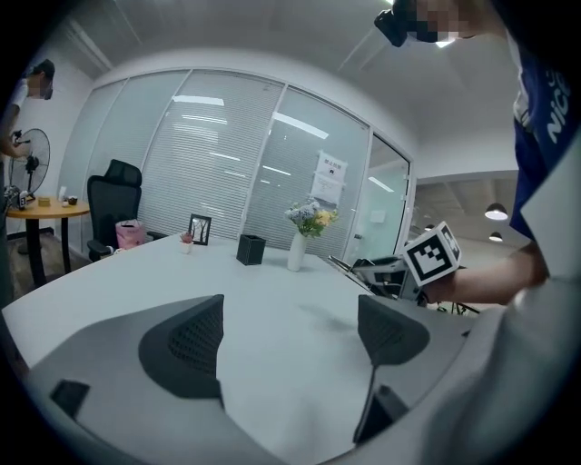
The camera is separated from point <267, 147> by 1.080 m.
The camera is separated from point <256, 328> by 0.241 m.
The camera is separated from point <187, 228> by 0.989 m.
